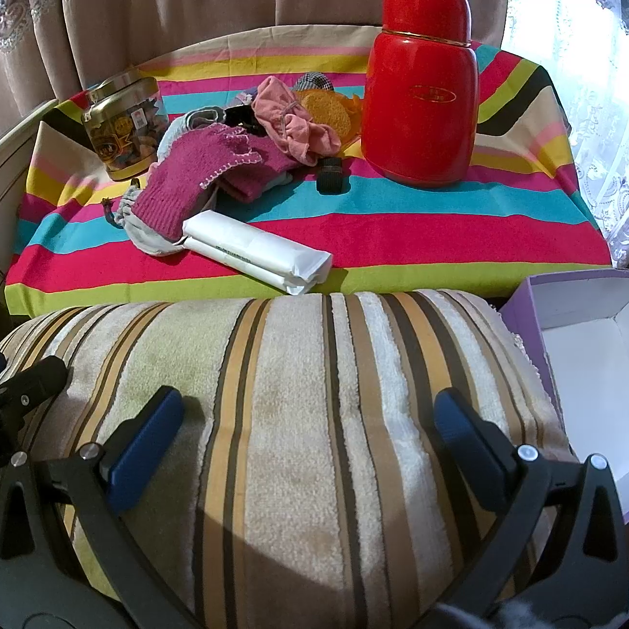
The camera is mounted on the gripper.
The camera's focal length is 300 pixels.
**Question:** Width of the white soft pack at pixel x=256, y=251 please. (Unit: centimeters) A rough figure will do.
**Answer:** 4 centimeters

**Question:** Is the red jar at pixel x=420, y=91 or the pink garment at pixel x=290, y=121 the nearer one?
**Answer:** the red jar

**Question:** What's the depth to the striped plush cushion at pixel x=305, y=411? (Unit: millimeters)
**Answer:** 107 millimeters

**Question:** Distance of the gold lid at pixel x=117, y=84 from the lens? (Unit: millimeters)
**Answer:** 280 millimeters

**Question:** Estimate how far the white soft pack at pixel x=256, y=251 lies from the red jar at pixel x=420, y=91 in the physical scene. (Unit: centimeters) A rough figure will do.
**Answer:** 21 centimeters

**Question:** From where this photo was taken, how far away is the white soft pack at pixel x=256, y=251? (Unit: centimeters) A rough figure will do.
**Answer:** 22 centimeters

